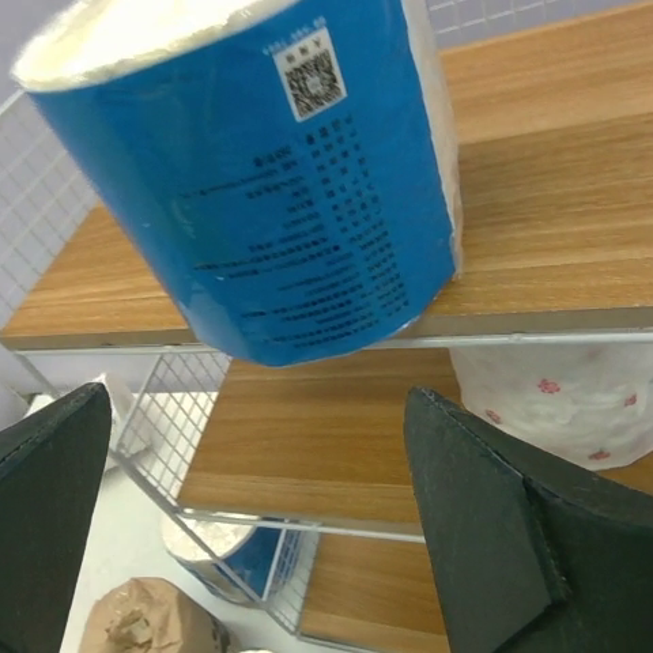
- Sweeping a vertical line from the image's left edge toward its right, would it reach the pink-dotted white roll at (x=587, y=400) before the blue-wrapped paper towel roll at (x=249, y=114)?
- no
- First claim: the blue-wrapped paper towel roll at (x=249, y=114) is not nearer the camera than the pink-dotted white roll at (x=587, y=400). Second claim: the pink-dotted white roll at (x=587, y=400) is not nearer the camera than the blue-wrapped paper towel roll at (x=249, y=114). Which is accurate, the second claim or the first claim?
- the second claim
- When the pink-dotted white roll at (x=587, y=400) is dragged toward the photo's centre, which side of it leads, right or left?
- left
